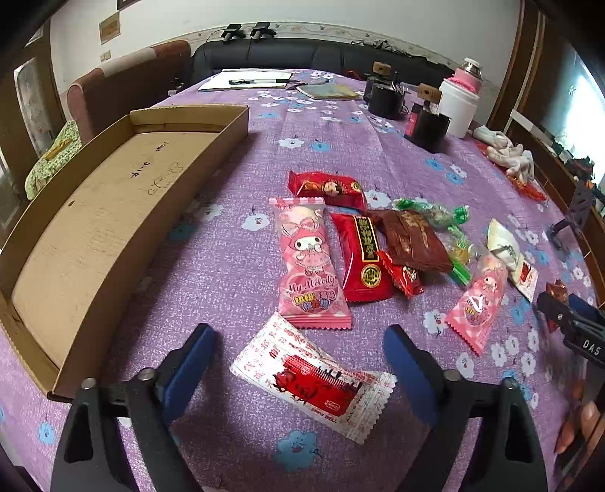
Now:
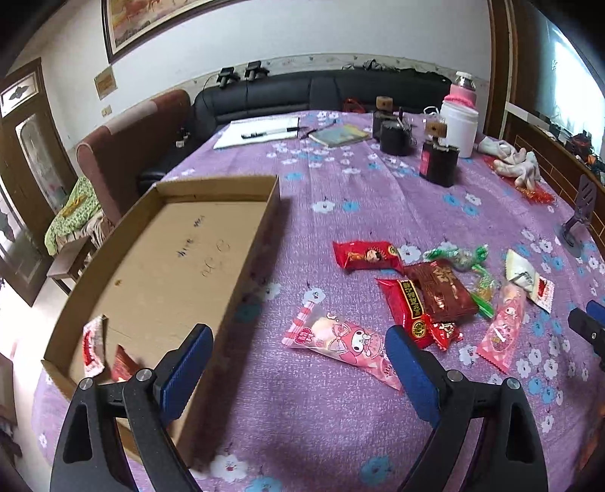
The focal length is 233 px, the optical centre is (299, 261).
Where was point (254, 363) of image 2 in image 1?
[173, 286]
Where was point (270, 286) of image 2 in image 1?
[212, 208]
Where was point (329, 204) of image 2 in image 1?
[297, 141]
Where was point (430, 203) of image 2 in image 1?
[410, 161]
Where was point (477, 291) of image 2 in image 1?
[452, 249]
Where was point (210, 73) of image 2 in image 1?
[216, 27]
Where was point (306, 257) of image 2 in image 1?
[259, 184]
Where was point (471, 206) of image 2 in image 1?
[456, 176]
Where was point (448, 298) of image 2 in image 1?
[416, 244]
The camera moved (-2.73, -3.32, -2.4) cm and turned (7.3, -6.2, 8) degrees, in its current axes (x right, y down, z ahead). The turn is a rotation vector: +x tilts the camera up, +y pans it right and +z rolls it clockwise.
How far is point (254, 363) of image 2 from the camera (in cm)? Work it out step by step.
In image 1: (173, 286)
Lens distortion: too large to triangulate
Depth by eye ≈ 15.7 cm
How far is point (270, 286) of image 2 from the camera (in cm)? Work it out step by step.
In image 1: (212, 208)
Lens distortion: too large to triangulate
Depth by eye ≈ 20.3 cm
